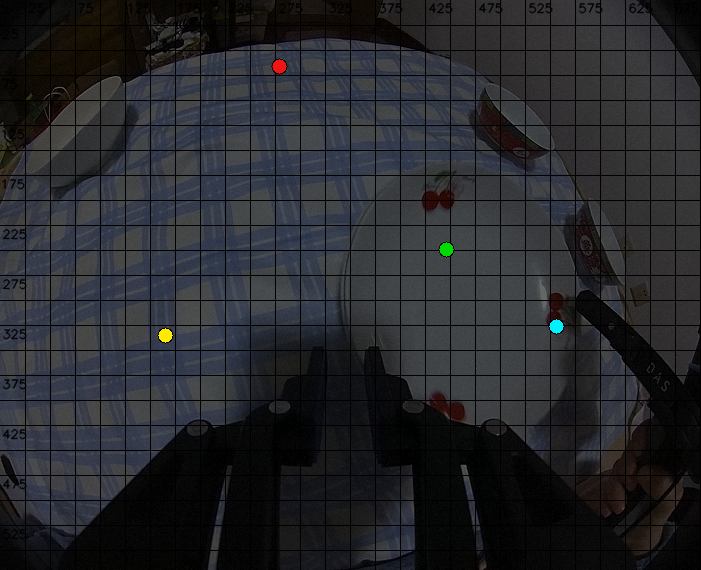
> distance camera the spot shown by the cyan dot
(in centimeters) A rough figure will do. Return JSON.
{"estimate_cm": 16}
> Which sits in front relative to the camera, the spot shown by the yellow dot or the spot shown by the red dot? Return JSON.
{"estimate": "spot shown by the yellow dot"}
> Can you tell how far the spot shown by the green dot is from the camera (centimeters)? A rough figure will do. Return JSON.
{"estimate_cm": 17}
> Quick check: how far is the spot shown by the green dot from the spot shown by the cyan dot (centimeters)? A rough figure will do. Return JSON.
{"estimate_cm": 11}
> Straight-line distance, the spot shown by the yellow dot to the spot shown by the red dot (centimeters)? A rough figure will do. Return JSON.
{"estimate_cm": 31}
